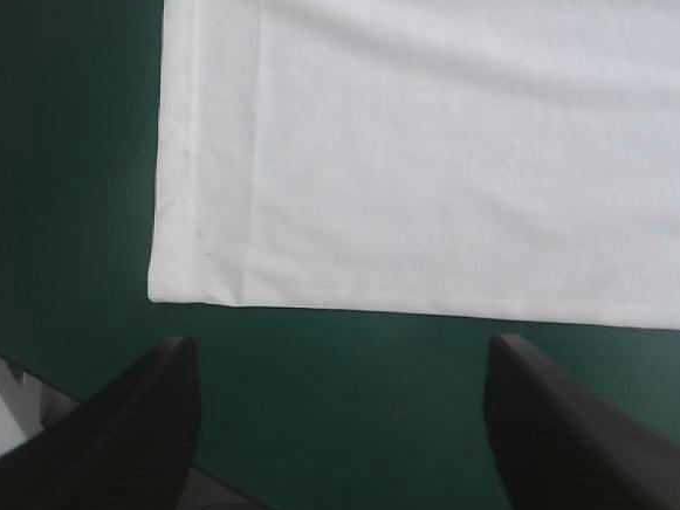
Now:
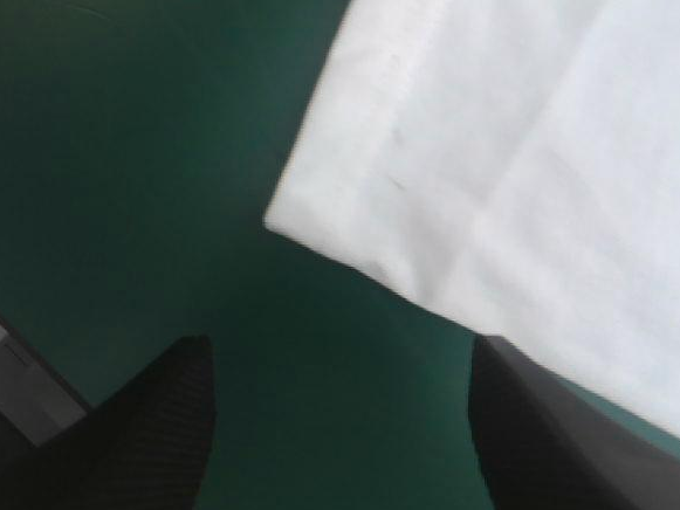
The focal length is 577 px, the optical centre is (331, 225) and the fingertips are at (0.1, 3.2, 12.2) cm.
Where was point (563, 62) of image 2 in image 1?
[248, 163]
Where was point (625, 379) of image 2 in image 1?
[345, 294]
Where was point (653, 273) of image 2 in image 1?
[334, 235]
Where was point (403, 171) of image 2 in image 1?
[208, 247]
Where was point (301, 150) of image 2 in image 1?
[154, 259]
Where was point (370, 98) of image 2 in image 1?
[179, 222]
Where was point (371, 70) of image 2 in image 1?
[174, 210]
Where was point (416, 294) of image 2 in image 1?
[234, 300]
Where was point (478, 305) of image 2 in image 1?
[263, 292]
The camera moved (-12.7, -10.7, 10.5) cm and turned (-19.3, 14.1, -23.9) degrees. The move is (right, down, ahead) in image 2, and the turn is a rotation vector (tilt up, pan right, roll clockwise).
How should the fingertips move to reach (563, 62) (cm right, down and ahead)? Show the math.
Match in image 1: (248, 163)
Lens distortion: small
Without the rotation = (248, 163) rotated by (19.3, -14.1, 23.9) degrees = (164, -124)
Shift in x = 164 - 563 = -399 px
Pixels from centre = 164 - 331 = -167 px
Depth = (focal length * move right - pixels from centre * move ahead) / shift = (577 * (-12.7) - (-167) * 10.5) / (-399) = (-7327.9 - (-1753.5)) / (-399) = -5574.4 / (-399) = 14.0 cm
Right of the camera = (x - centre x) * depth / focal length = (563 - 331) * 14.0 / 577 = 5.6 cm
Down from the camera = (y - centre y) * depth / focal length = (62 - 225) * 14.0 / 577 = -4.0 cm
From the fingertips = (right, down, depth) - fingertips = (5.6, -4.0, 14.0) - (0.1, 3.2, 12.2) = (5.5, -7.2, 1.8) cm
Between the fingers? no
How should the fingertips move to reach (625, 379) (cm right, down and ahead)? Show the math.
Match in image 1: (345, 294)
Lens distortion: small
Without the rotation = (345, 294) rotated by (19.3, -14.1, 23.9) degrees = (214, 70)
Shift in x = 214 - 625 = -411 px
Pixels from centre = 214 - 331 = -117 px
Depth = (focal length * move right - pixels from centre * move ahead) / shift = (577 * (-12.7) - (-117) * 10.5) / (-411) = (-7327.9 - (-1228.5)) / (-411) = -6099.4 / (-411) = 14.8 cm
Right of the camera = (x - centre x) * depth / focal length = (625 - 331) * 14.8 / 577 = 7.5 cm
Down from the camera = (y - centre y) * depth / focal length = (379 - 225) * 14.8 / 577 = 4.0 cm
From the fingertips = (right, down, depth) - fingertips = (7.5, 4.0, 14.8) - (0.1, 3.2, 12.2) = (7.4, 0.8, 2.6) cm
Between the fingers? no
